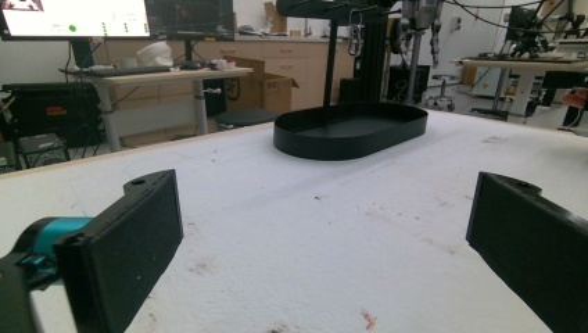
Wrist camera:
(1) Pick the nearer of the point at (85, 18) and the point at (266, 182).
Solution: The closer one is the point at (266, 182).
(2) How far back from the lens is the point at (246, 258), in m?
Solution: Looks like 0.20 metres.
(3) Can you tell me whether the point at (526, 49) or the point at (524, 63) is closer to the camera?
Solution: That would be the point at (524, 63).
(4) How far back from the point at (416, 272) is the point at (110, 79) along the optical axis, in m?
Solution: The point at (110, 79) is 1.04 metres farther back.
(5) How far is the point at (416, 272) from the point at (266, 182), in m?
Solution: I'd say 0.17 metres.
